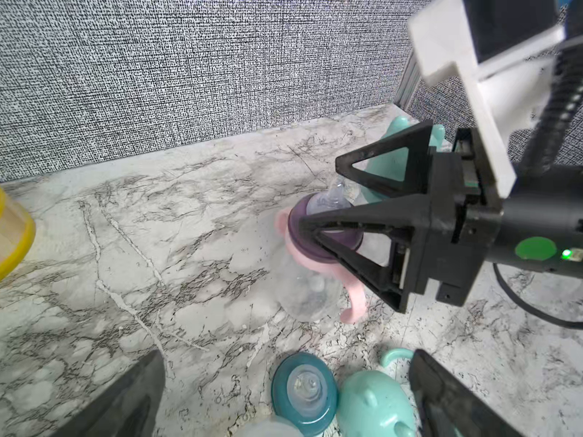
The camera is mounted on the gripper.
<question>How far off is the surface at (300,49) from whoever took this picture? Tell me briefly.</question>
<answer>The estimated depth of the surface at (300,49) from the camera is 51 centimeters.</answer>
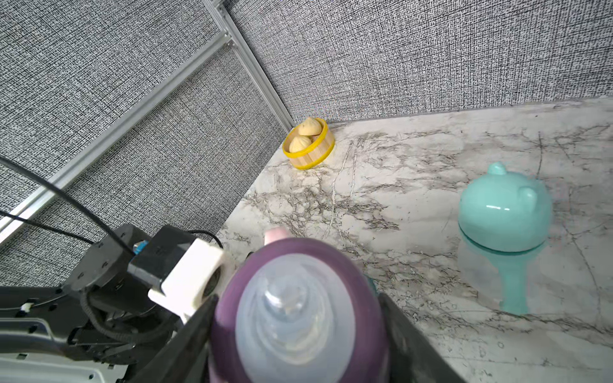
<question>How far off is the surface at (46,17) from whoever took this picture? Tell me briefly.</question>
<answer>The estimated depth of the surface at (46,17) from the camera is 48 centimeters.</answer>
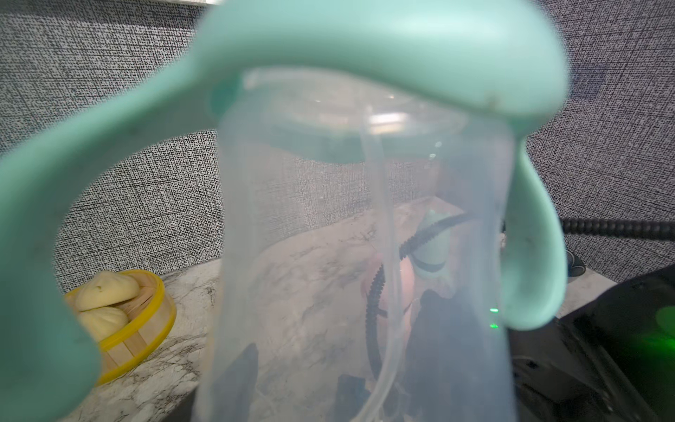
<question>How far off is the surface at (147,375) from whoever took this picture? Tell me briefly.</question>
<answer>The estimated depth of the surface at (147,375) from the camera is 33 centimeters.</answer>
